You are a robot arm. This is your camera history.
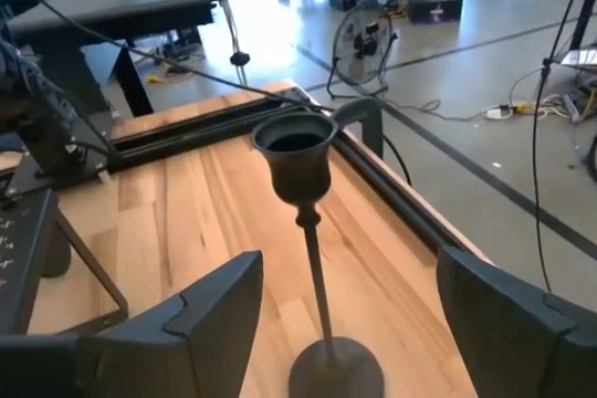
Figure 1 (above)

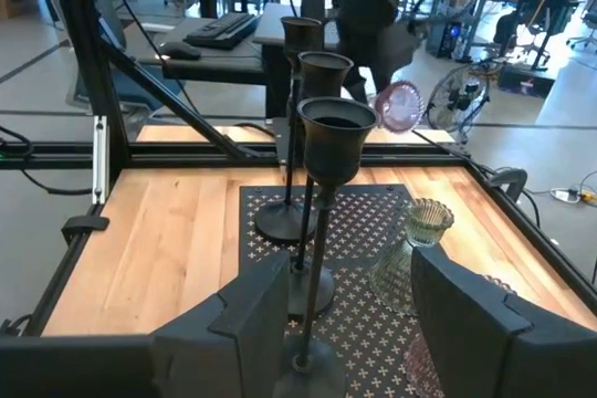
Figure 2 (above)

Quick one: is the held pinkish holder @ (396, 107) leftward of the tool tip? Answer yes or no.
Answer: No
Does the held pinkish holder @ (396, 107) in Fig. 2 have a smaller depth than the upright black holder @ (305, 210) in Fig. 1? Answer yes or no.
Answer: No
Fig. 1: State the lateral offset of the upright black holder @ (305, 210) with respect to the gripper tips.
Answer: 1.7 centimetres to the left
